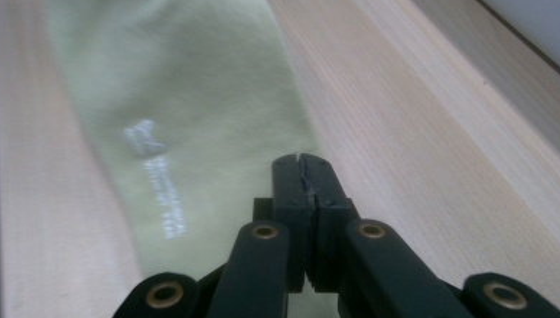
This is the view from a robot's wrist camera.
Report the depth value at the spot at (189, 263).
0.096 metres
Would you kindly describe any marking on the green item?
It has a small whitish marking that looks like a symbol with a line of blurry lettering.
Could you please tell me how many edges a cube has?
Twelve edges
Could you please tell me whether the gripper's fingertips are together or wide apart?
Together, or nearly so
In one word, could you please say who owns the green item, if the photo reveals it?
Unknown
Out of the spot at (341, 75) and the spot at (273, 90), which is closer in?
the spot at (273, 90)
